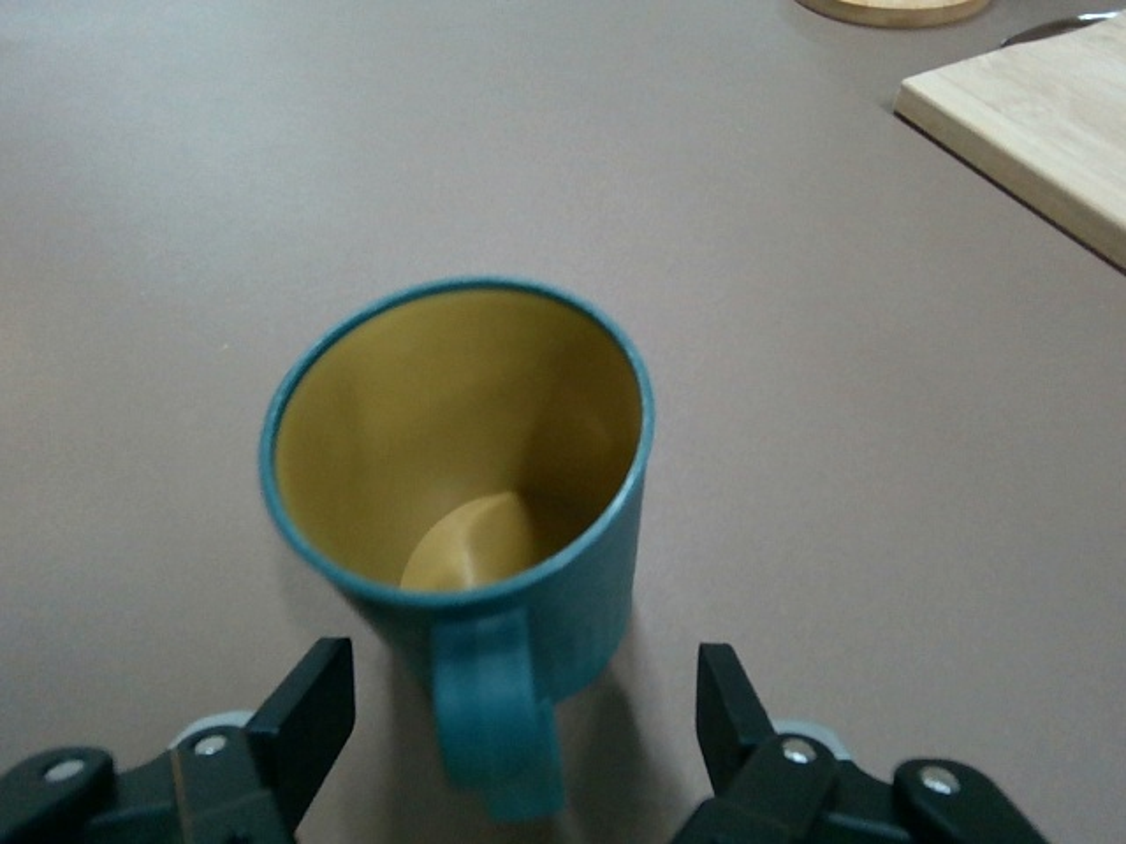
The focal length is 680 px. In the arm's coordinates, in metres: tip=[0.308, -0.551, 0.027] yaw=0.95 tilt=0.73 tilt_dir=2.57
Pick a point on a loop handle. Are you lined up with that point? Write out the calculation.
Loop handle: at (495, 725)
Going straight down, the gripper lands at: (525, 687)
Error right in the picture: about 0.000 m
Error up in the picture: about -0.020 m
Picture right, in the arm's axes = (cos(yaw), sin(yaw)) = (cos(0.95), sin(0.95)) = (0.582, 0.813)
Picture up, in the arm's axes = (-sin(yaw), cos(yaw)) = (-0.813, 0.582)
Move = error right * picture right + error up * picture up = 0.000 * (0.582, 0.813) + (-0.020) * (-0.813, 0.582) = (0.016, -0.012) m
Goal = tip + move = (0.308, -0.551) + (0.016, -0.012) = (0.324, -0.563) m
Length of the move = sqrt(0.016^2 + (-0.012)^2) = 0.02000 m
Lined up (within 0.02 m)? 0.02000 >= 0.02, so no
